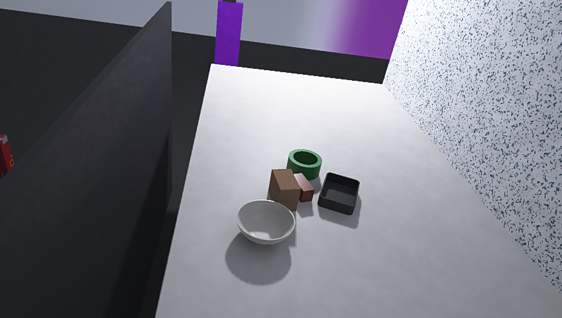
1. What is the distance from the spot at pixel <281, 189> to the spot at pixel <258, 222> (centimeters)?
10
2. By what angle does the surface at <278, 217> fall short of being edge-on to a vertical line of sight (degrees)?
43
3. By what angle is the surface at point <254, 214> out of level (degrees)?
47
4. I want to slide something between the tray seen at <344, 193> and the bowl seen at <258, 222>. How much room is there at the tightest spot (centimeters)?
13
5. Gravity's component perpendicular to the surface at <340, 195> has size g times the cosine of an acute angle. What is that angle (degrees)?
0
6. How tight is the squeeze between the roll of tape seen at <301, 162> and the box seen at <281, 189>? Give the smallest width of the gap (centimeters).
7
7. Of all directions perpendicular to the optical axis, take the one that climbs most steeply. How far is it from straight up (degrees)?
32
